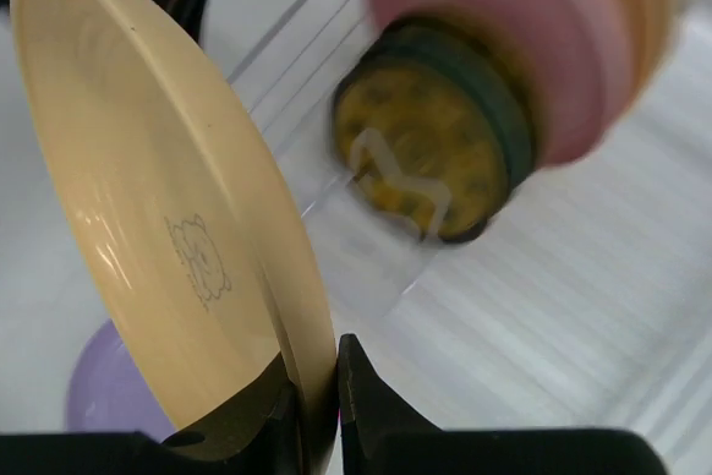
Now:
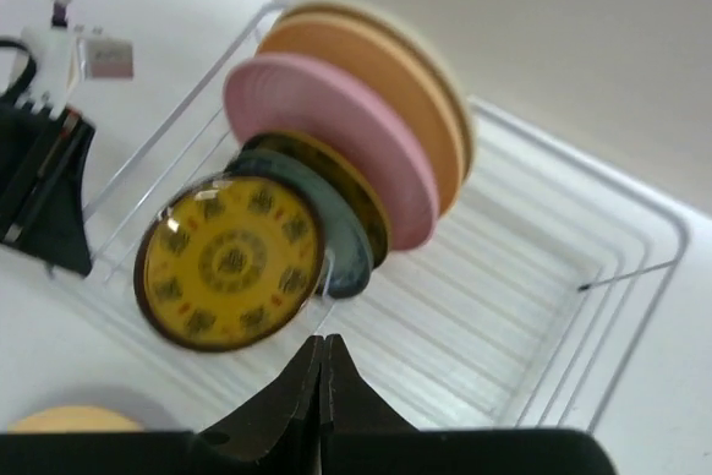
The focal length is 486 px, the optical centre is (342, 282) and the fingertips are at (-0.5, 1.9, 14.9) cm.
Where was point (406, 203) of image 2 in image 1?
[574, 102]
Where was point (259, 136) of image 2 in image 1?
[401, 21]
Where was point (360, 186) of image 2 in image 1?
[515, 81]
